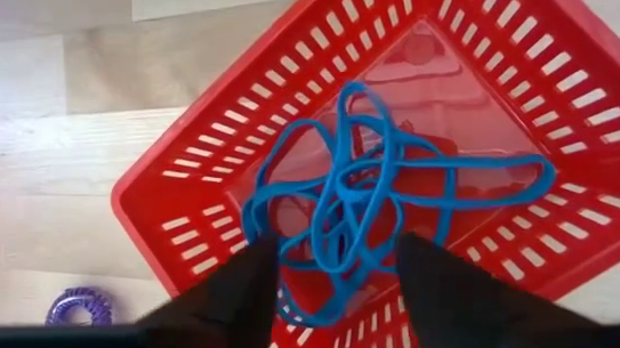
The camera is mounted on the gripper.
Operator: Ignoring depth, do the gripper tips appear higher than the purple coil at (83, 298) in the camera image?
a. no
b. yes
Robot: b. yes
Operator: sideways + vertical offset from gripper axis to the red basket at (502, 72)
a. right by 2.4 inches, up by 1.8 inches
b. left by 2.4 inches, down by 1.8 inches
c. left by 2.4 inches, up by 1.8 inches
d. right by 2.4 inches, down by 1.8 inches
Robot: a. right by 2.4 inches, up by 1.8 inches
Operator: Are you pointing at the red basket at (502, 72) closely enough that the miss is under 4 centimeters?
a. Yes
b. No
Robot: b. No
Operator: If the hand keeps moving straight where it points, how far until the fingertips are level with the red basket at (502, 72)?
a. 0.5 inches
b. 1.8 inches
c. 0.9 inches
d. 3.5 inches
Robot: b. 1.8 inches
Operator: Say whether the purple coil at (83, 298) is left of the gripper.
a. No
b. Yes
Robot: b. Yes
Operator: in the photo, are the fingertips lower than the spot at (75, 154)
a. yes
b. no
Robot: a. yes
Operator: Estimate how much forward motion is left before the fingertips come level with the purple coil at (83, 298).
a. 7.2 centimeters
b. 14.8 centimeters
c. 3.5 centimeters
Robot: a. 7.2 centimeters
